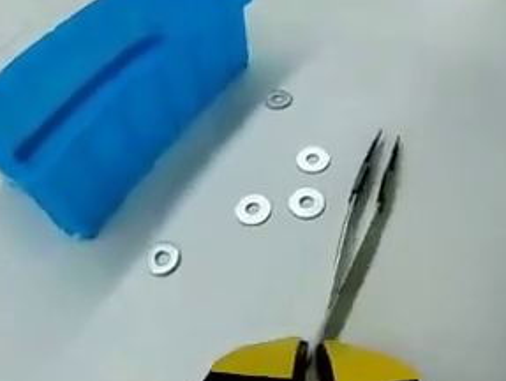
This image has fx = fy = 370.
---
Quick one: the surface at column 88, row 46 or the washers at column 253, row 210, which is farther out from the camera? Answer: The surface at column 88, row 46 is the farther one.
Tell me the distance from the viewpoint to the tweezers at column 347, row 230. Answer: Around 15.7 cm.
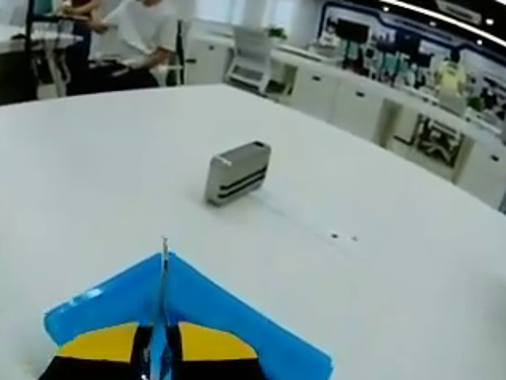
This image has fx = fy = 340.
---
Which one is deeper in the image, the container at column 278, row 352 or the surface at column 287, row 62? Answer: Farther: the surface at column 287, row 62
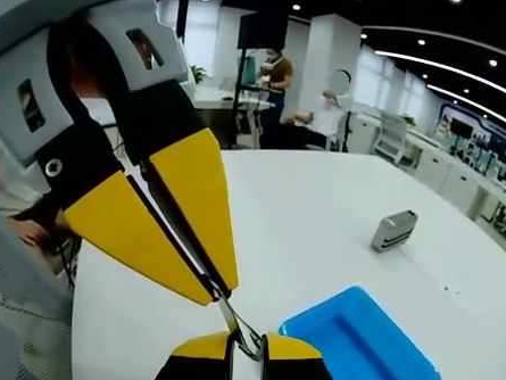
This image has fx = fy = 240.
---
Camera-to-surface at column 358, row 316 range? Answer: 24.1 cm from the camera.
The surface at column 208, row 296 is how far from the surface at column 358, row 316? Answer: About 25.5 cm, straight-line.
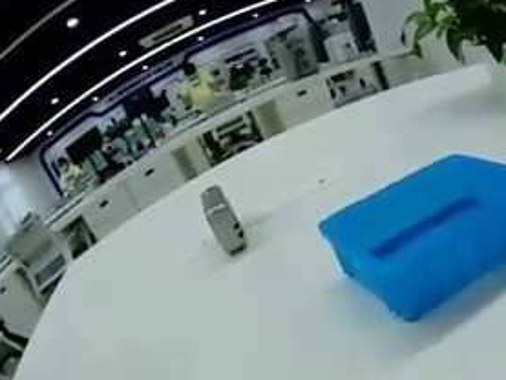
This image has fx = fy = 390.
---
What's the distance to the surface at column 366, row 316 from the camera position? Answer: About 27.6 cm from the camera.
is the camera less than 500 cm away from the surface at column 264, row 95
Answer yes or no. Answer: yes
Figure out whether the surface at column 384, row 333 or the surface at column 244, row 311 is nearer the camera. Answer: The surface at column 384, row 333.
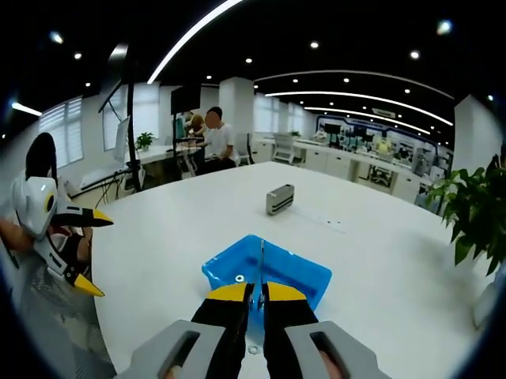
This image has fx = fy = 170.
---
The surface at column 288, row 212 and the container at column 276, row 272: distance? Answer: My estimate is 25.5 cm.
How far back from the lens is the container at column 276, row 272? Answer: Its depth is about 28.3 cm.
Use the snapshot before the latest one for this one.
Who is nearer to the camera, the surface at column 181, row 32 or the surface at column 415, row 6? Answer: Looks like the surface at column 415, row 6.
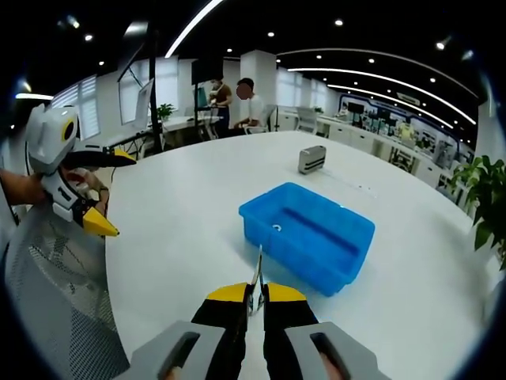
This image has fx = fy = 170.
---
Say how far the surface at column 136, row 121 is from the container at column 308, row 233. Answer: Somewhere around 98.6 cm.
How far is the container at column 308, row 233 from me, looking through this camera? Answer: The depth is 26.0 cm.
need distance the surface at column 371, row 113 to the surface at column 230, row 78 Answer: About 448.8 cm.
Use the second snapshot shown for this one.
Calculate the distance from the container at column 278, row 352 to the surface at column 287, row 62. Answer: Looks like 292.7 cm.
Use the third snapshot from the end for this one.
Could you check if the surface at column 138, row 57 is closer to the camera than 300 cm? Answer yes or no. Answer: no
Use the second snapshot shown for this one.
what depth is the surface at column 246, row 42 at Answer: Somewhere near 297.7 cm.
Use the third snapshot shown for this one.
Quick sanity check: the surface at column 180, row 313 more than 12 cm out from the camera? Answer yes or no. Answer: yes
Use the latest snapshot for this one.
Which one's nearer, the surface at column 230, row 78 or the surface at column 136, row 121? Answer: The surface at column 136, row 121.
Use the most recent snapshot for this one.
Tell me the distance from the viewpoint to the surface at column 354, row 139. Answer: The surface at column 354, row 139 sits about 218.9 cm away.
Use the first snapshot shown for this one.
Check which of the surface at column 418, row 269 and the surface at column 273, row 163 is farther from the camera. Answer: The surface at column 273, row 163, by depth.
